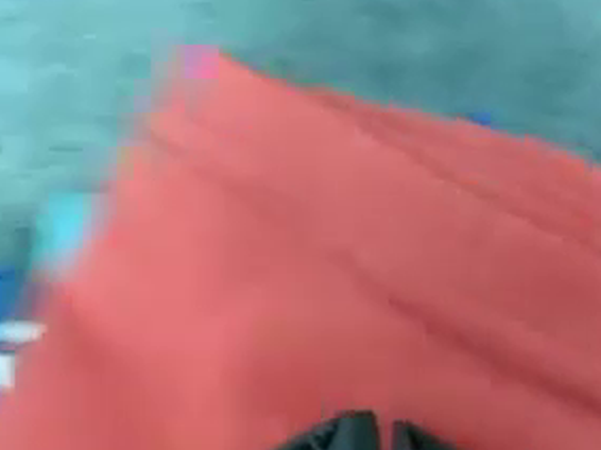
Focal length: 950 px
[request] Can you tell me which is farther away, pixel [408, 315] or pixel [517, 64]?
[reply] The more distant is pixel [517, 64].
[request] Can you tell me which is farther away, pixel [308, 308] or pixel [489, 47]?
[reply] The more distant is pixel [489, 47].
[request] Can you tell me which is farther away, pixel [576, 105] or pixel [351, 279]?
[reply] The more distant is pixel [576, 105].
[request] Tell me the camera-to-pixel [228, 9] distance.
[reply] About 24.3 cm.
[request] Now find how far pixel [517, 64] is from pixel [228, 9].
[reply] approx 7.2 cm
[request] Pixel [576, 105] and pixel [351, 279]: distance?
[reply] 10.9 cm
